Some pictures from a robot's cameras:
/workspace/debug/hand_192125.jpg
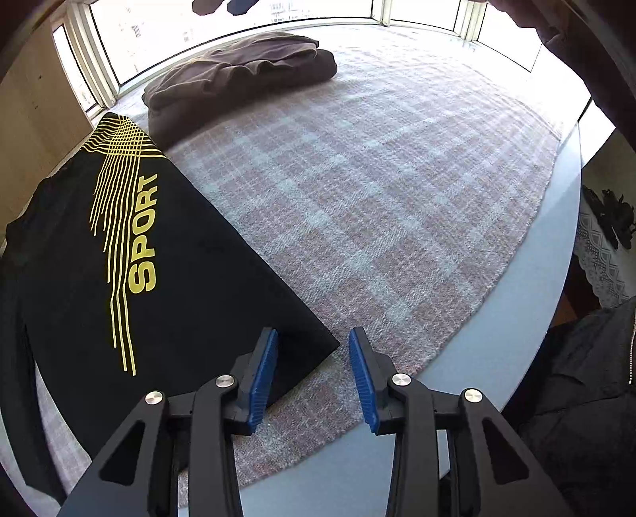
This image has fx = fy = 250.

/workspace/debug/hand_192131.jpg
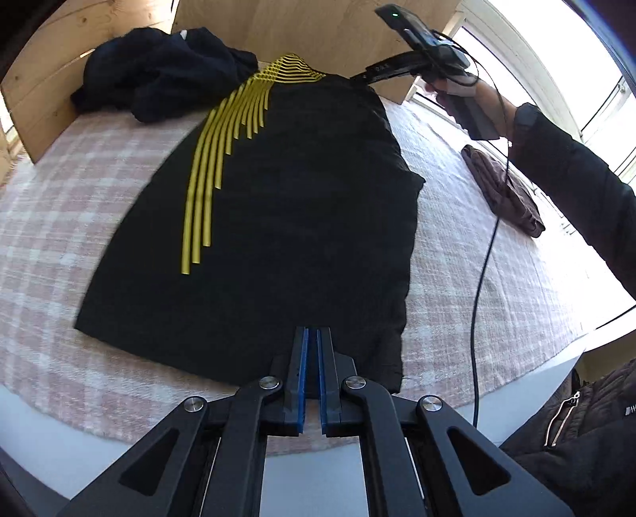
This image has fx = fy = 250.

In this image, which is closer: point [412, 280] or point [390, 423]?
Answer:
point [390, 423]
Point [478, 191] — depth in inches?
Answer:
14.7
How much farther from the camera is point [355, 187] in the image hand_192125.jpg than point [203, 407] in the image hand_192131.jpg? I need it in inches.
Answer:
4.2
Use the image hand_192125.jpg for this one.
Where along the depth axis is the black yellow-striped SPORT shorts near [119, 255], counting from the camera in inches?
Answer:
5.6
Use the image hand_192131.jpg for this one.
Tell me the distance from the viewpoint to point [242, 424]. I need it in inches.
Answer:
2.1
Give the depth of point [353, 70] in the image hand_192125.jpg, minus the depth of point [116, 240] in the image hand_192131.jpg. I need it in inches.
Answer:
5.1
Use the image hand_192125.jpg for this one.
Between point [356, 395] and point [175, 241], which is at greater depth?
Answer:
point [175, 241]
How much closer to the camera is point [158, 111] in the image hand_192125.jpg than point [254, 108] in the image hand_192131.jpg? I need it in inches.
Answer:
2.5
